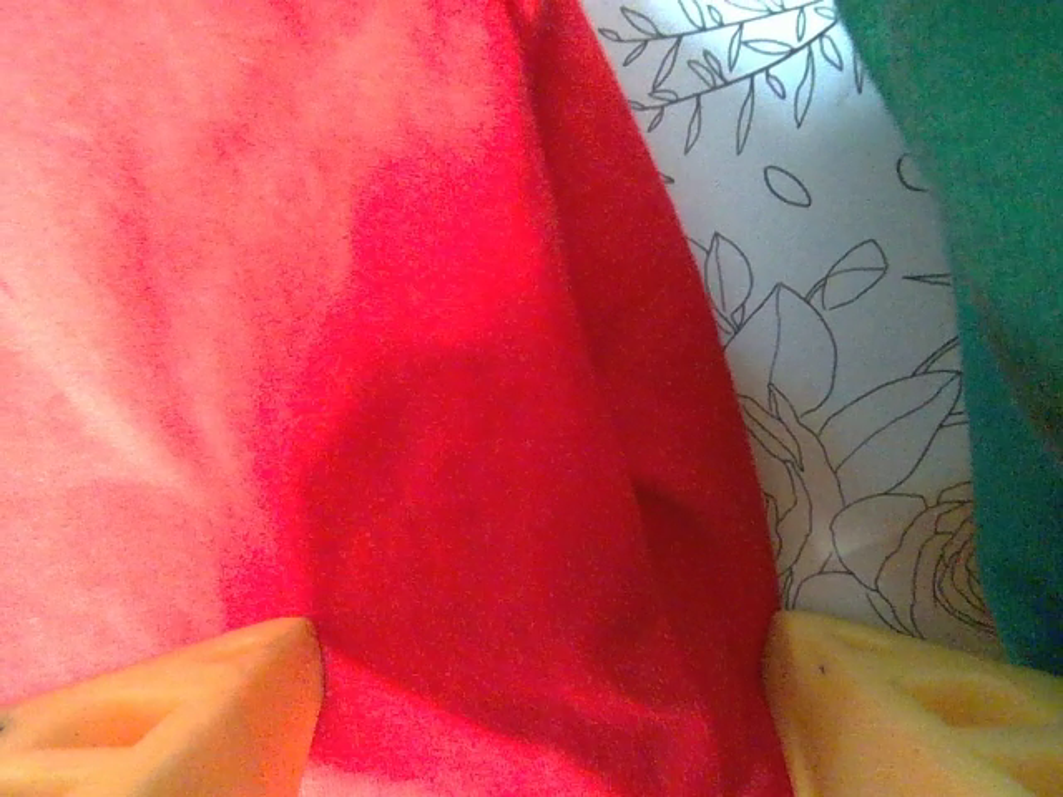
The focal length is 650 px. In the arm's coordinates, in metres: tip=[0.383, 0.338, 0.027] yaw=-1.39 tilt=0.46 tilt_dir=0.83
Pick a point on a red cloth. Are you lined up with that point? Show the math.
Red cloth: pixel (362, 361)
Where the gripper would land: (545, 643)
Error right in the image ≈ -0.028 m
Error up in the image ≈ 0.042 m
Image right, in the arm's axes = (cos(yaw), sin(yaw)) = (cos(-1.39), sin(-1.39)) = (0.180, -0.984)
Image up, in the arm's axes = (-sin(yaw), cos(yaw)) = (0.984, 0.180)
Move = error right * image right + error up * image up = -0.028 * (0.180, -0.984) + 0.042 * (0.984, 0.180) = (0.036, 0.035) m
Goal = tip + move = (0.383, 0.338) + (0.036, 0.035) = (0.419, 0.373) m
Length of the move = sqrt(0.036^2 + 0.035^2) = 0.050 m
Lined up (within 0.02 m)? 0.050 >= 0.02, so no
